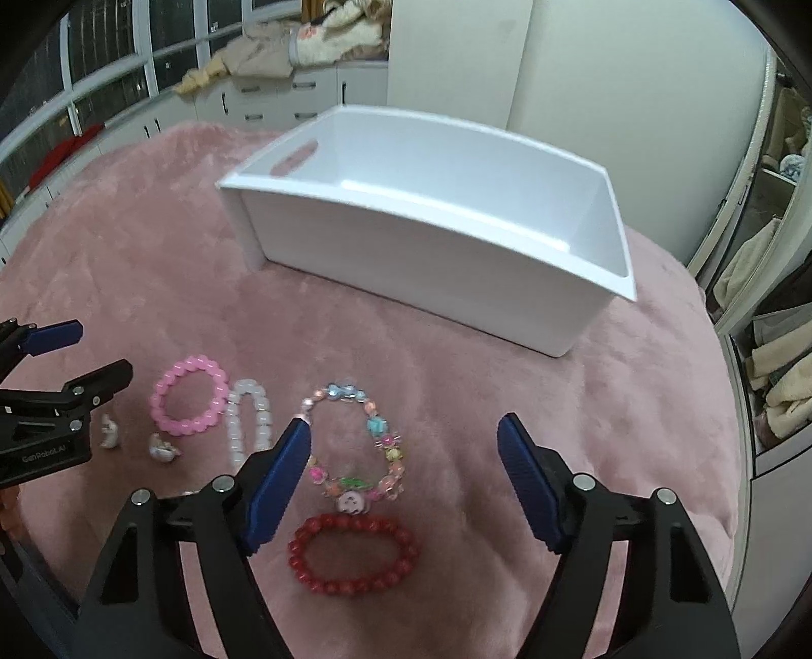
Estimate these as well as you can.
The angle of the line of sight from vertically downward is 34°.
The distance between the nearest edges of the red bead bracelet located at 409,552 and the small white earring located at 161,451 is 10 cm.
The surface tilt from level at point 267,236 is 87°.
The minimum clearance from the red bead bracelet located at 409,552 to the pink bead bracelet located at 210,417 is 10 cm.
